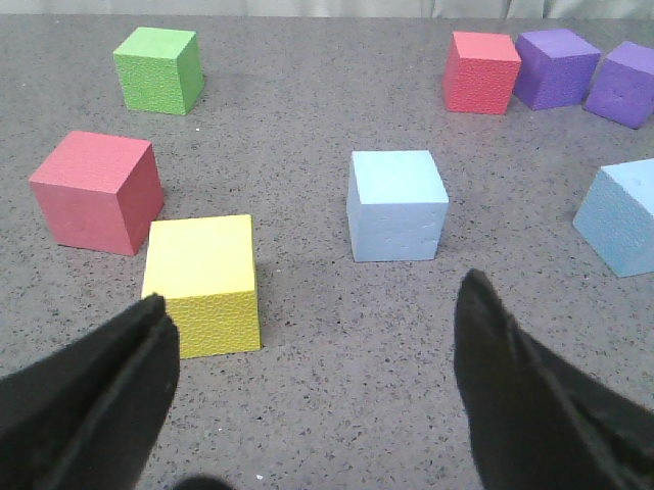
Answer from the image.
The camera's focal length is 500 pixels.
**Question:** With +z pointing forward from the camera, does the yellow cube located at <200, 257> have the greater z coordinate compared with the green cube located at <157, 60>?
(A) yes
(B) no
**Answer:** B

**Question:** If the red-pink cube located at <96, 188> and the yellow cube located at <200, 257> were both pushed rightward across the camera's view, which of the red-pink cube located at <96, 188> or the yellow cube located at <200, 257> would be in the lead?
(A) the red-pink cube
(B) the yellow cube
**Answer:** B

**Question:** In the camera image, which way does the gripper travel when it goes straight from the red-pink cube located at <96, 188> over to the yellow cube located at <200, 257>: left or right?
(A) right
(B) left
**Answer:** A

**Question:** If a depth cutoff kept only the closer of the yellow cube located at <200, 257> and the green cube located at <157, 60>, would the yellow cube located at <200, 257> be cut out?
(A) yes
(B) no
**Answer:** B

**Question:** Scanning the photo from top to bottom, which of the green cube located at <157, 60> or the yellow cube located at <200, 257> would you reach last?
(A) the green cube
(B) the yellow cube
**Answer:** B

